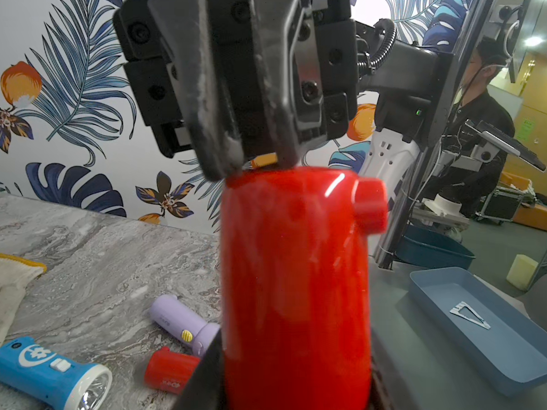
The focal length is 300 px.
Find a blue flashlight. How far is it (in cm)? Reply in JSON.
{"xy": [66, 383], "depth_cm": 29.3}
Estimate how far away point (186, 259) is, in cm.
58.6
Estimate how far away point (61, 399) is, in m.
0.285
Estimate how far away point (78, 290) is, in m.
0.447
